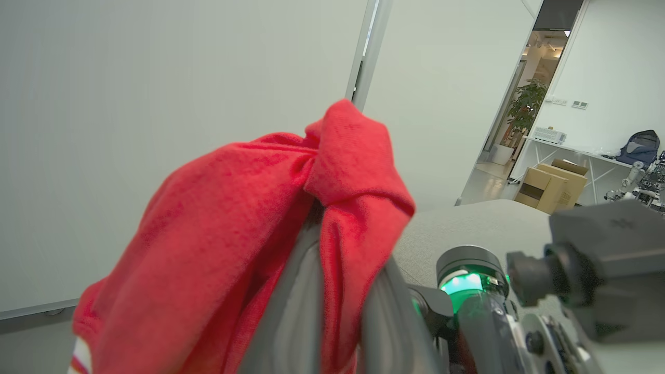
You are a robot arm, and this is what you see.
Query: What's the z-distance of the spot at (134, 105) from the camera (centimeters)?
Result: 46.5 cm
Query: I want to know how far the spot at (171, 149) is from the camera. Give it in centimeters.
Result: 53.4 cm
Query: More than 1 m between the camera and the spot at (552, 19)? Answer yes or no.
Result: yes
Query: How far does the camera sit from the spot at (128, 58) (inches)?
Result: 16.9 in
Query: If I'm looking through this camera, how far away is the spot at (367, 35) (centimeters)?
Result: 71.7 cm
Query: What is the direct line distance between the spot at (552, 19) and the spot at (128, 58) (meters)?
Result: 4.998 m
